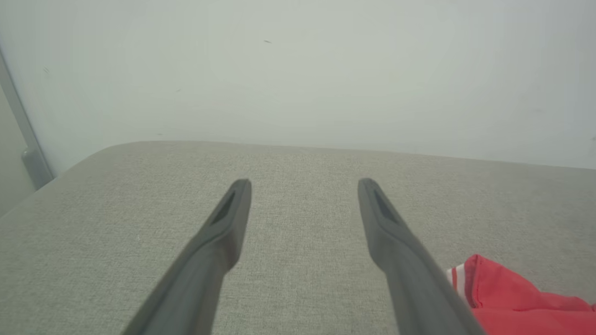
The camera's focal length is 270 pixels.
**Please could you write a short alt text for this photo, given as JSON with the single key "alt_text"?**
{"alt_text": "Two dark gripper fingers above a plain grey surface, with red fabric at the lower right and a pale wall behind."}

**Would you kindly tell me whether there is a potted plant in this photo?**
No, there is no potted plant in view.

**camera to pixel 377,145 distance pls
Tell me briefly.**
67.8 centimetres or so.

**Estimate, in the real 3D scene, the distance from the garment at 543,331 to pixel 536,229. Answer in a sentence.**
My estimate is 19.8 centimetres.

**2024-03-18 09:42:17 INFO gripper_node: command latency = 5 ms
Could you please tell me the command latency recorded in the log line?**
5 ms

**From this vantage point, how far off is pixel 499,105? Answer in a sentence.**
The depth is 60.8 centimetres.

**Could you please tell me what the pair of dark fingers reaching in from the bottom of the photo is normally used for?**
Gripping and picking up objects

